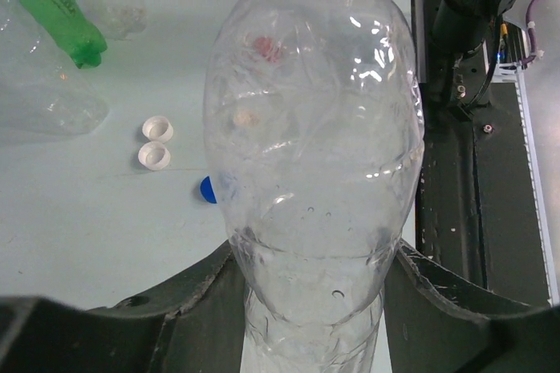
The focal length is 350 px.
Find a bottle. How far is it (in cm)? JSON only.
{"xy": [314, 122], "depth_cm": 7.5}
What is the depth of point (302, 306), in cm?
9.3
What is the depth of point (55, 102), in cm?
35.8
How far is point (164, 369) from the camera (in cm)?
6.1
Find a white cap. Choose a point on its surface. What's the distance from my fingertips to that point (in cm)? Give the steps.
Where the fingertips would meet: pixel (319, 234), depth ≈ 14.9 cm
White cap: pixel (153, 154), depth ≈ 39.2 cm
Ahead = object depth − fingertip depth = 39.2 − 14.9 = 24.3 cm
Right of the fingertips ≈ -19.3 cm
Down from the fingertips ≈ -6.2 cm
Total distance = √(ahead² + right² + down²) = √(24.3² + (-19.3)² + (-6.2)²) = 31.6 cm
